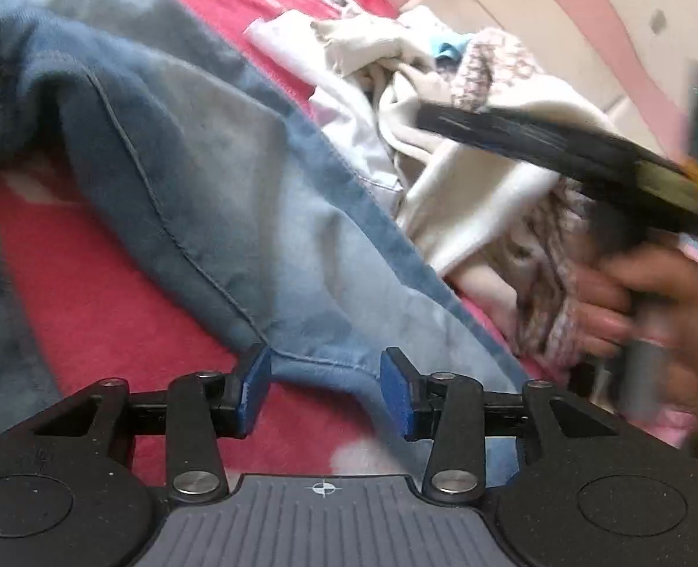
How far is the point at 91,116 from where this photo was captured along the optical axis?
12.1 cm

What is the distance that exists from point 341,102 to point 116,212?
0.260 m

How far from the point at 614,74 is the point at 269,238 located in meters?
1.262

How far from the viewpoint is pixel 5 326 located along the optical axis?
102 mm

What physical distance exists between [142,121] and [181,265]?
55 millimetres

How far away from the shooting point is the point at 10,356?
0.329 ft

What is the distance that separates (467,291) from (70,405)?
316mm

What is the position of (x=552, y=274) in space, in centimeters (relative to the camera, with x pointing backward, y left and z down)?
(-34.5, -17.2, -0.6)

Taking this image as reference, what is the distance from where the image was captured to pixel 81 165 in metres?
0.131

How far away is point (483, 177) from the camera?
325 millimetres

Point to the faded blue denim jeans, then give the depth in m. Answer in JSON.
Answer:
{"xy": [185, 174], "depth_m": 0.153}

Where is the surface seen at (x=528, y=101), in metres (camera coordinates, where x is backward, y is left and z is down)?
(-0.292, -0.137, -0.134)

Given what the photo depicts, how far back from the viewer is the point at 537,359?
15.12 inches

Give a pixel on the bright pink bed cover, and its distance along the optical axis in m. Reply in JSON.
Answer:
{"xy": [102, 312], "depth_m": 0.133}

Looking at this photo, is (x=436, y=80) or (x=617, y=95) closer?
(x=436, y=80)

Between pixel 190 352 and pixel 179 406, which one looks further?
pixel 190 352

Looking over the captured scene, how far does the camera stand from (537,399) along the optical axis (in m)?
0.089

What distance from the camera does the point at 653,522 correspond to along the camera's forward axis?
4.8cm

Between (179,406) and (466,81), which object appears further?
(466,81)
